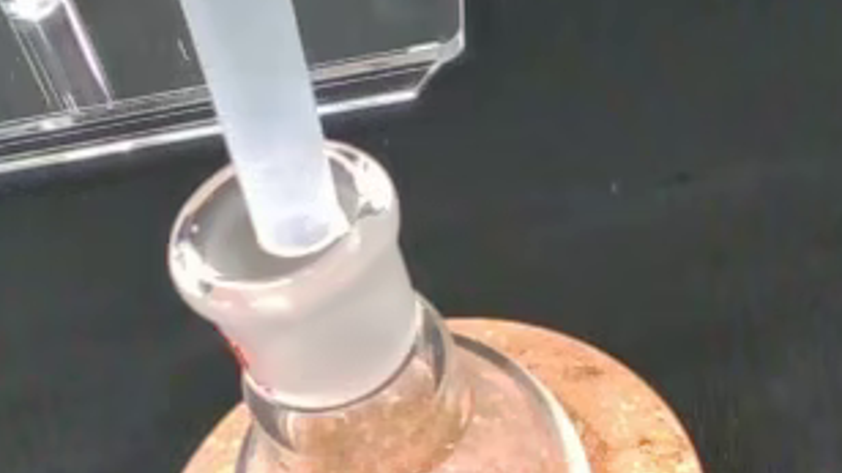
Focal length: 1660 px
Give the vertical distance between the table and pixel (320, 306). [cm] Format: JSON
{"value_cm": 9}
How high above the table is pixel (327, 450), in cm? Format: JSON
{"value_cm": 6}
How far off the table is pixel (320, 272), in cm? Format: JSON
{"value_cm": 9}
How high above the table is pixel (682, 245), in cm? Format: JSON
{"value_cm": 0}
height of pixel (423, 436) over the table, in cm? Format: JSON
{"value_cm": 6}
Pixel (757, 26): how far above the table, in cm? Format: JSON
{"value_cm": 0}
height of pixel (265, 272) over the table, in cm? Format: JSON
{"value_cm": 9}
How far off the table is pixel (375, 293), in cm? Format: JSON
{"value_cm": 8}
